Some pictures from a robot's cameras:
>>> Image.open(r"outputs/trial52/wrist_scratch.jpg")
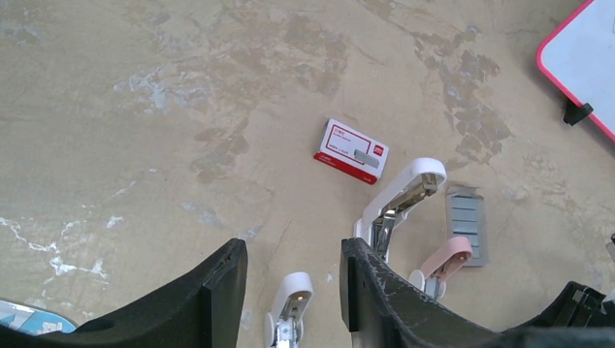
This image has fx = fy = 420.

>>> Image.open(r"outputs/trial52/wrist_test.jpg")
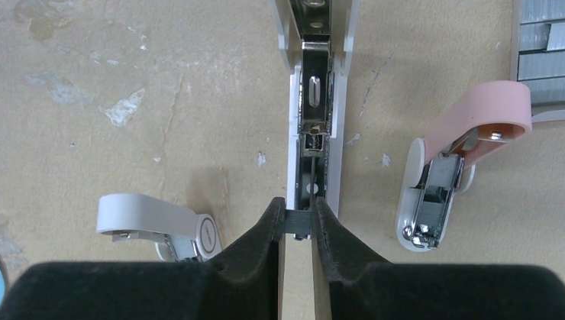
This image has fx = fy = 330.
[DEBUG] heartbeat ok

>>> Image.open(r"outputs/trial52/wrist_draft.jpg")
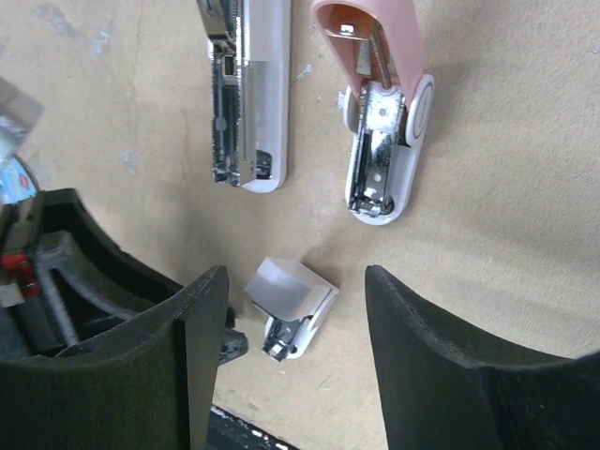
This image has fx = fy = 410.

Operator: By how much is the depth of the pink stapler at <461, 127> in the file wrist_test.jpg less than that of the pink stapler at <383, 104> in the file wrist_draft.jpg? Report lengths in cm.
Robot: 3.2 cm.
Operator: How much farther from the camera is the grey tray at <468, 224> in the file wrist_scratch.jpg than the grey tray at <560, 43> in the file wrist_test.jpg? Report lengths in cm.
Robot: 29.2 cm.
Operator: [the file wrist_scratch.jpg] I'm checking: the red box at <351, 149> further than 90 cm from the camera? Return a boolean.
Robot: False
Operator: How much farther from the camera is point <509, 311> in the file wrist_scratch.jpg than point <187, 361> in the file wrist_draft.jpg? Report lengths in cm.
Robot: 34.7 cm.
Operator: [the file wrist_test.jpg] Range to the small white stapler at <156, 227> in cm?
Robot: 15.1 cm.
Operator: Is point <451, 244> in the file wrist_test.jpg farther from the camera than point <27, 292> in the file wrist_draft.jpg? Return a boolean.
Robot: True
